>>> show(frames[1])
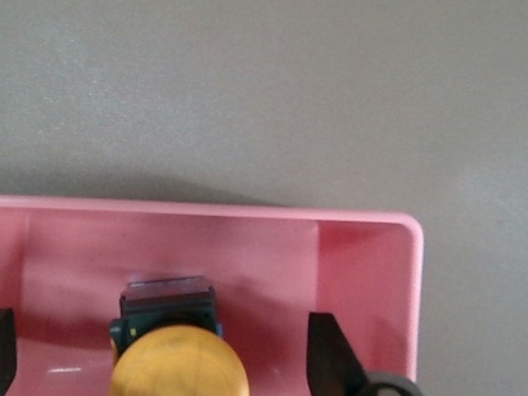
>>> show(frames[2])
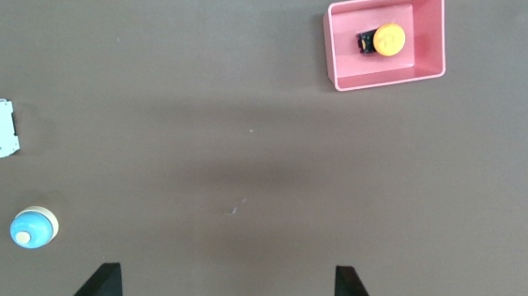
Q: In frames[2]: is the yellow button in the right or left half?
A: right
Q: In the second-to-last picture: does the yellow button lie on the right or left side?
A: left
